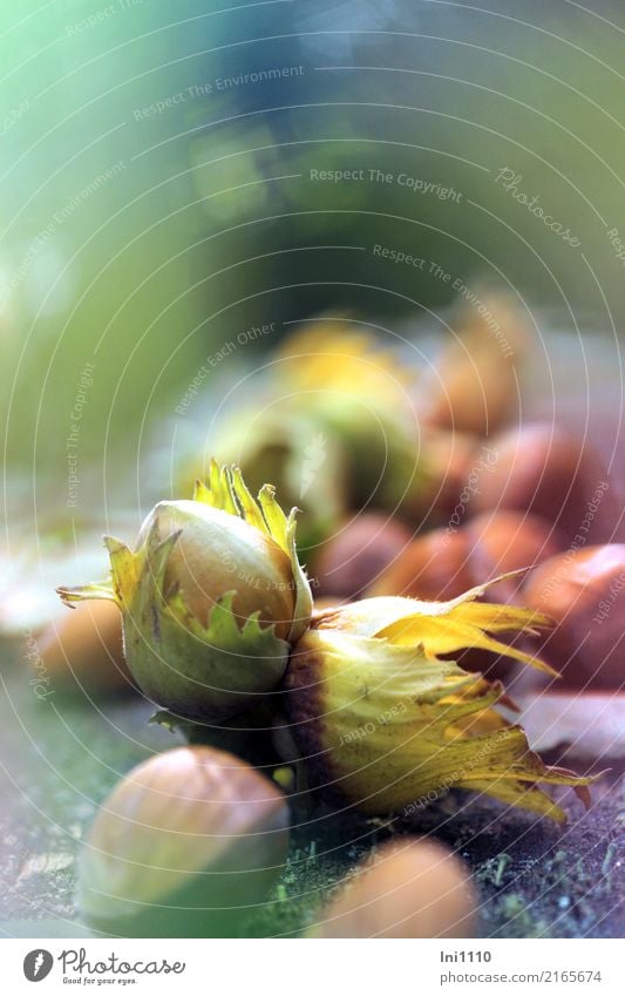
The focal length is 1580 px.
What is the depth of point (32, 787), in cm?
14.9
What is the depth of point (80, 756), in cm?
14.8
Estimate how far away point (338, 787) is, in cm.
13.7
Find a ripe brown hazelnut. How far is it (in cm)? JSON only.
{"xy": [183, 847], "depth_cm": 13.9}
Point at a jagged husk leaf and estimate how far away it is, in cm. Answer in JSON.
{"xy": [412, 707], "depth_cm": 13.3}
